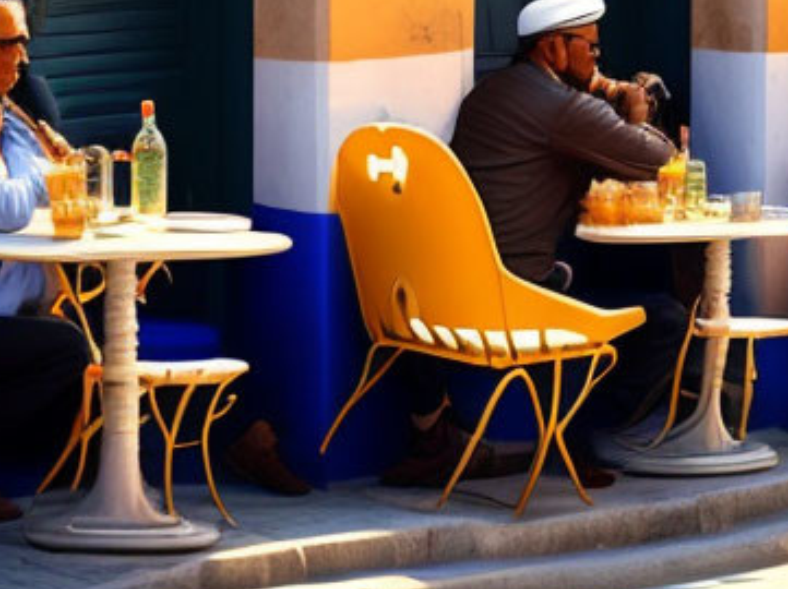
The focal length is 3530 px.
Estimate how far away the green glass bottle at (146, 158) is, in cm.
961.7
